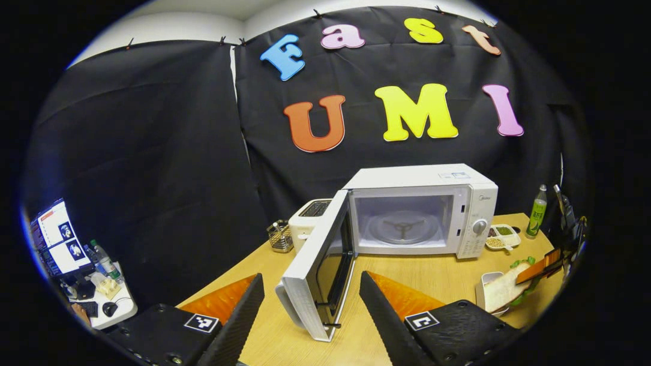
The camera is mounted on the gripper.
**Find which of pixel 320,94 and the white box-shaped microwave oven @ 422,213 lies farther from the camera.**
pixel 320,94

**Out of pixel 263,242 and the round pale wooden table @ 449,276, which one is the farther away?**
pixel 263,242

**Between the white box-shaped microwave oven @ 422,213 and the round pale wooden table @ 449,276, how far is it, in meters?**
approximately 0.284 metres

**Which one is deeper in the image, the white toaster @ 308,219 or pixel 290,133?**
pixel 290,133

